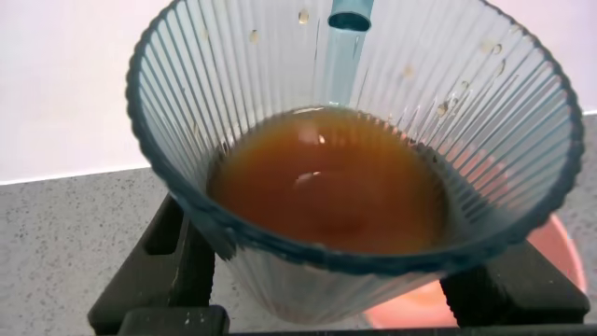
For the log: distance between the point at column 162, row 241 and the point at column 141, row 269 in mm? About 10 mm.
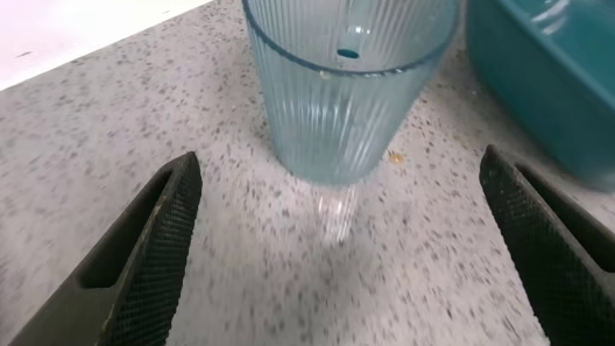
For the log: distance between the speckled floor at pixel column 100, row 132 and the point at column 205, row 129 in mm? About 63 mm.
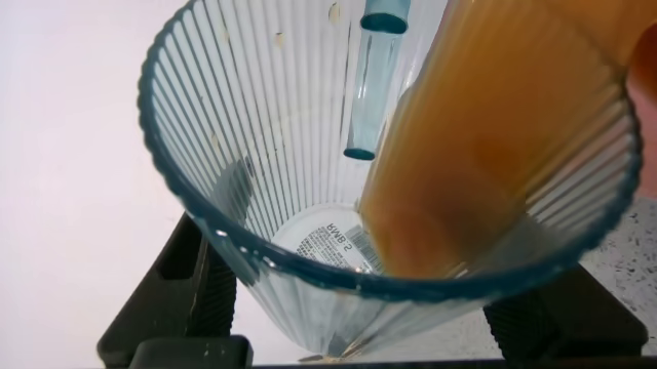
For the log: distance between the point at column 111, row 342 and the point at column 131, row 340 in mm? About 4 mm.
